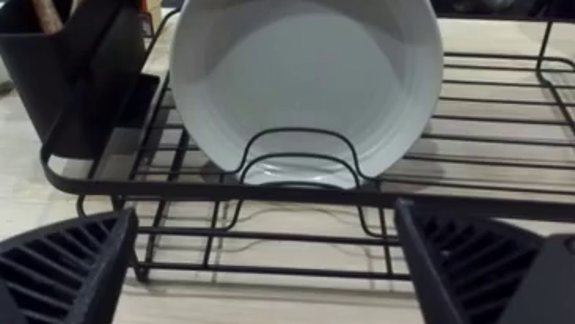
Q: Which is the closer of the two, the black holder at column 71, row 44 or point column 179, row 151? Answer in a sentence.
A: Out of the black holder at column 71, row 44 and point column 179, row 151, closest to the camera is the black holder at column 71, row 44.
Q: Taking 870 millimeters as the threshold, is point column 172, row 283 beyond it from the camera? (Y/N)
A: N
Q: Calculate the distance from the black holder at column 71, row 44 to point column 280, row 231. Answer in a sentence.
A: From the black holder at column 71, row 44 to point column 280, row 231 it is 179 millimeters.
Q: Checking: how far is point column 272, row 88 from my camera right now? Answer in a sentence.
A: In this image, the depth of point column 272, row 88 is roughly 394 millimeters.
Q: Judge whether point column 536, row 52 lies more than 1000 millimeters away from the camera. (Y/N)
A: N
Q: Straight-line distance, point column 536, row 52 to point column 150, row 304? Answer in a sentence.
A: The distance from point column 536, row 52 to point column 150, row 304 is 460 millimeters.
Q: depth of point column 150, row 304
Answer in a sentence.
A: The distance between the lens and point column 150, row 304 is 342 millimeters.
Q: How far does point column 280, row 231 lie from the point of view of this shot? Answer in a sentence.
A: Along the camera's viewing axis, point column 280, row 231 is 390 millimeters out.
